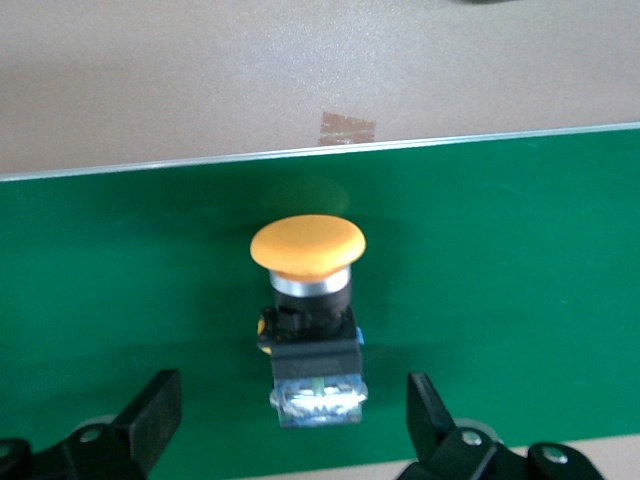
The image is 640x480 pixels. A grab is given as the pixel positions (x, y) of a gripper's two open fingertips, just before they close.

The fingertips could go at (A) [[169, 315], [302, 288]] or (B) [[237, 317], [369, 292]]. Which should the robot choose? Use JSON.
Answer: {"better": "B", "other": "finger_hits_object"}

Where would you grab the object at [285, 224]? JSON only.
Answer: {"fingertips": [[230, 315], [379, 309]]}

